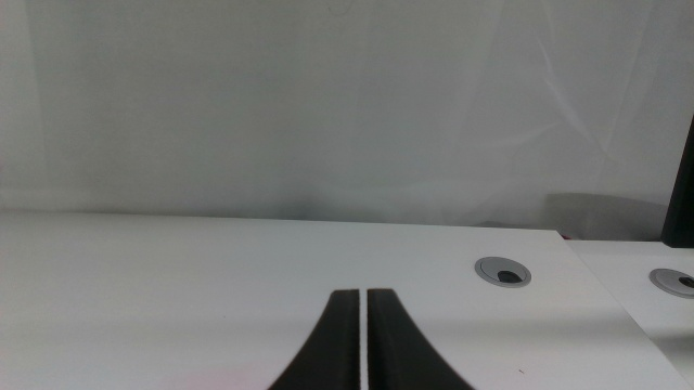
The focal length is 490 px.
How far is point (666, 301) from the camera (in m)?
0.525
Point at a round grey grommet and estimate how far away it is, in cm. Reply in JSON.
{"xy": [502, 271], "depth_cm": 52.3}
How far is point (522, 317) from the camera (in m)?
0.450
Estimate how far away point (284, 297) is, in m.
0.455
